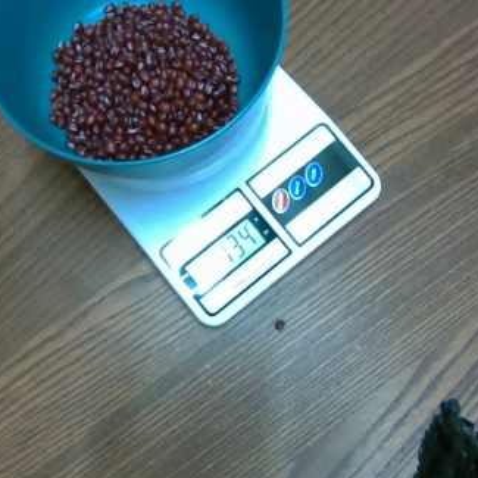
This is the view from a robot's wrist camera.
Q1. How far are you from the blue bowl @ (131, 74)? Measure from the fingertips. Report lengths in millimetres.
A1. 257mm.

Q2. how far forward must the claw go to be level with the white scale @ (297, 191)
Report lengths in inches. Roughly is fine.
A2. 9in.

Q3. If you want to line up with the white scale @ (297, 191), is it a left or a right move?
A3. Right.

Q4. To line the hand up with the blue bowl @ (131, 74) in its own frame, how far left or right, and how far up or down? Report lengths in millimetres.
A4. Left: 45mm, then up: 49mm.

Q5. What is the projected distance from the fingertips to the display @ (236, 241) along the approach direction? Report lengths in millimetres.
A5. 214mm.

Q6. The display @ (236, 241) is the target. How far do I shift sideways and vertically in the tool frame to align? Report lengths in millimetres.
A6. Right: 21mm, then down: 50mm.

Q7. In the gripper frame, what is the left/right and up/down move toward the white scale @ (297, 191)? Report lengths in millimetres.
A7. Right: 62mm, then down: 22mm.

